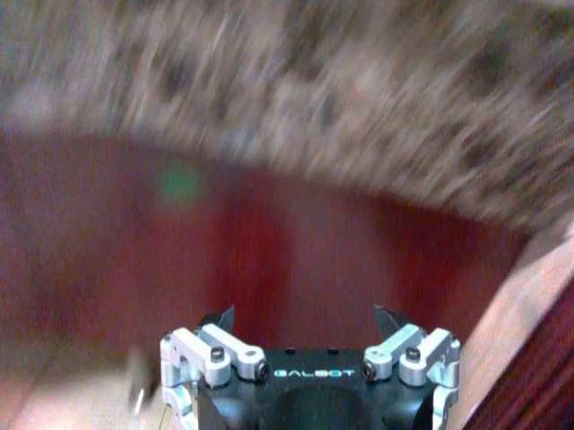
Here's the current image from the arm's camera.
the surface at (300,335) distance from viewpoint: 20.9 in
